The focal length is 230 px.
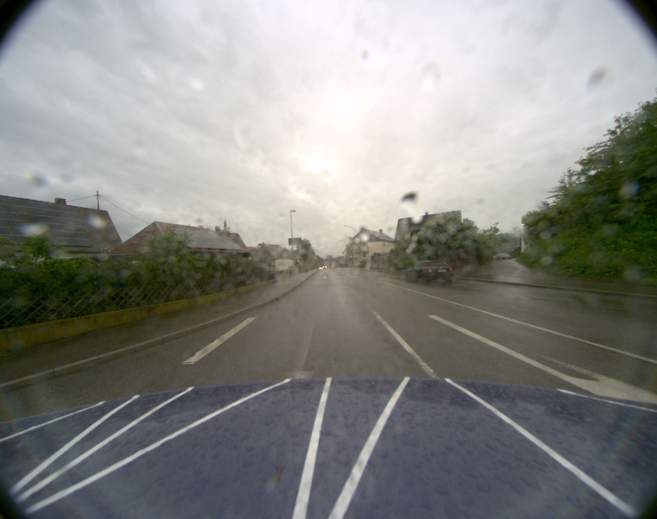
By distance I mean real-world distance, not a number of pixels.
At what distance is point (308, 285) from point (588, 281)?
1524 cm

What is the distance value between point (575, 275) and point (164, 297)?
62.4ft

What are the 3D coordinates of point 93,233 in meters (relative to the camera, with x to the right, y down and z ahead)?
(-23.56, -2.89, 22.96)

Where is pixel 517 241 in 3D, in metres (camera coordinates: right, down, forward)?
(34.97, -3.86, 42.88)

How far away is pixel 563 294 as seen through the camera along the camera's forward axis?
9.04 m

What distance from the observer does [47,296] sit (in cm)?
493

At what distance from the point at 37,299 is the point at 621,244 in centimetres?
1995

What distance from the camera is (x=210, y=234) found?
20292 millimetres

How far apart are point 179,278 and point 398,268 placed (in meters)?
25.6

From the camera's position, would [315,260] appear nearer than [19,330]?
No

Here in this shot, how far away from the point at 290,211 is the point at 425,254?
16154 millimetres

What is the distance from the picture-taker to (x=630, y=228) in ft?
40.9

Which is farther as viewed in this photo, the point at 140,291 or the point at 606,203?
the point at 606,203

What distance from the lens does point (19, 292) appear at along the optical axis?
4.63 m

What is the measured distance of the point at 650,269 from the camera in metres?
9.27

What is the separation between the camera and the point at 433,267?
13.3 meters

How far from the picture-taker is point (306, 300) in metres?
10.0

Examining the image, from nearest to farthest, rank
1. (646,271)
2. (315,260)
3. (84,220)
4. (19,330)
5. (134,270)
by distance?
(19,330), (134,270), (646,271), (84,220), (315,260)

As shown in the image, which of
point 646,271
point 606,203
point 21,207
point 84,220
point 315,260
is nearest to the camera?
point 646,271

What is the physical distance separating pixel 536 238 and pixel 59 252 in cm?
3582

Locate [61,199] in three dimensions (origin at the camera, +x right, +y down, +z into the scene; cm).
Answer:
(-2642, -619, 2270)

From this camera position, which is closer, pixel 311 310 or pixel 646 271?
pixel 311 310

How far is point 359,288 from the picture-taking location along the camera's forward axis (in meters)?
13.5
